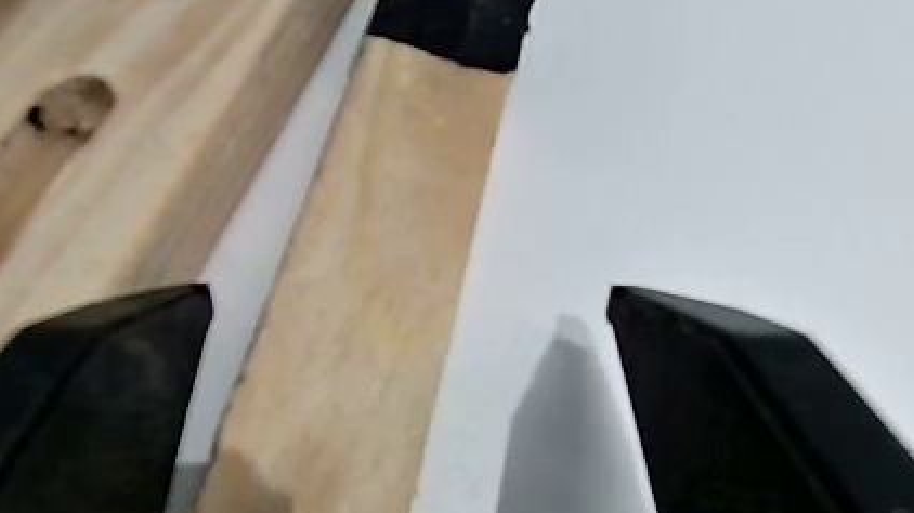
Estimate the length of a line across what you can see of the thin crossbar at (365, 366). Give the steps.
Real size ≈ 2.6 cm
Opposite edges: (253, 340), (438, 384)
Apparent size = sqrt((438 - 253)^2 + (384 - 340)^2) = 190 px
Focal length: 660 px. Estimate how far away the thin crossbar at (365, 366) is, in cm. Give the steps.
Distance = focal length * real size / apparent size = 660 * 2.6 / 190 = 9.0 cm
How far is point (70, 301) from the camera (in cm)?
9.1
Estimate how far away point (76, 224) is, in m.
0.10
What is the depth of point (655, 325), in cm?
8.4
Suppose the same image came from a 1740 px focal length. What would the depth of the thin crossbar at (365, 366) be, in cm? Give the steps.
Distance = focal length * real size / apparent size = 1740 * 2.6 / 190 = 23.8 cm
